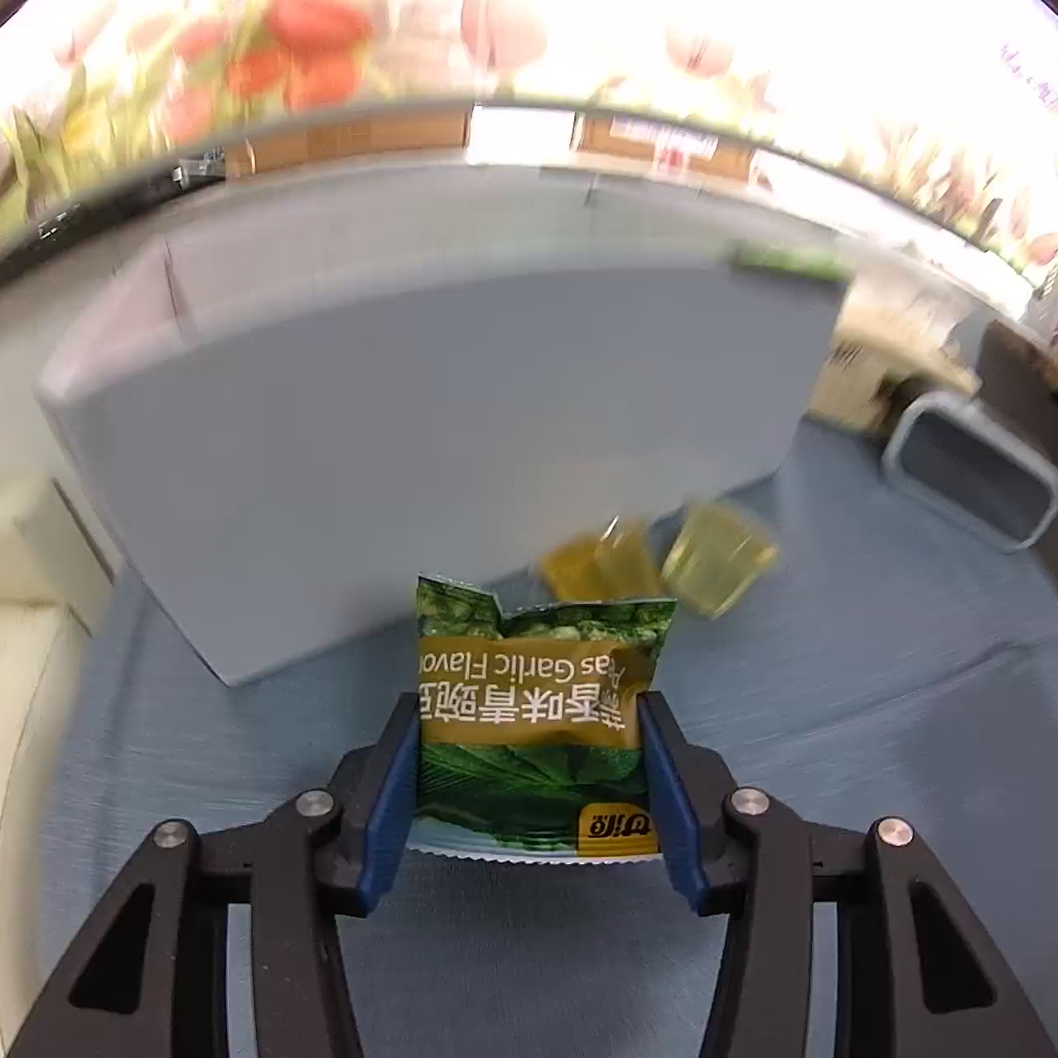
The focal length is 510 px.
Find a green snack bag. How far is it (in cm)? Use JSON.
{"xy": [530, 768], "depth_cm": 10.2}
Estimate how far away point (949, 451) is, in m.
0.228
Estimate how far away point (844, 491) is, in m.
0.253
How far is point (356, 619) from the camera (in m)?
0.165
